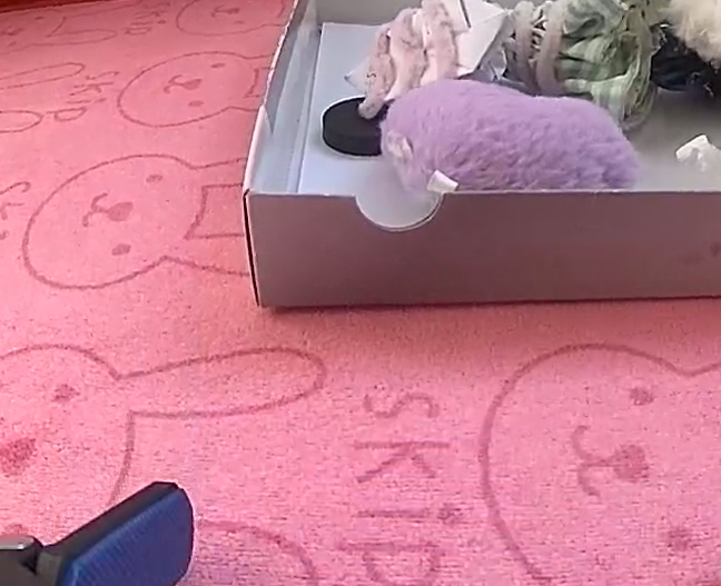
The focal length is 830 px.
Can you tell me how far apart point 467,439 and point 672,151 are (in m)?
0.15

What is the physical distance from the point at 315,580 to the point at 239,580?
0.01 metres

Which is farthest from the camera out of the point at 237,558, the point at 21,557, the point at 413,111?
the point at 413,111

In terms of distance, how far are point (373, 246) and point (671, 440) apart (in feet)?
0.28

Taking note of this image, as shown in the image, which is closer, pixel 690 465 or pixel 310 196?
pixel 690 465

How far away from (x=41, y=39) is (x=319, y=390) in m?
0.32

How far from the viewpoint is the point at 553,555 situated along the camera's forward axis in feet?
0.51

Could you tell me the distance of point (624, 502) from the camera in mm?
165

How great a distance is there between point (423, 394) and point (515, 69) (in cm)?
14.3

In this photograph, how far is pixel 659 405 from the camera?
0.608ft

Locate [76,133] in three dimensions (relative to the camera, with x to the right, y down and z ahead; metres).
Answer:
(-0.115, -0.063, 0.317)

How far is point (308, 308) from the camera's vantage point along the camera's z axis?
221 millimetres

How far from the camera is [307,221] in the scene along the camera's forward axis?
203 millimetres

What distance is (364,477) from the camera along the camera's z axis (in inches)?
6.86

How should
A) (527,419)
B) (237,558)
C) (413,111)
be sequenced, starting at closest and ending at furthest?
(237,558) < (527,419) < (413,111)

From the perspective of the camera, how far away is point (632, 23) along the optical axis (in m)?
0.28

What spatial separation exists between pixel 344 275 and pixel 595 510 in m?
0.09

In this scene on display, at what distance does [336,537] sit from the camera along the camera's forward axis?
0.16 m

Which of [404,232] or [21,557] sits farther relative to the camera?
[404,232]

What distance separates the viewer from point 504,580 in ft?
0.50

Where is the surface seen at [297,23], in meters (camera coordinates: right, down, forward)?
(-0.027, -0.110, 0.330)

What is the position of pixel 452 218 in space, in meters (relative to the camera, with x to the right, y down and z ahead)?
(0.022, -0.018, 0.200)
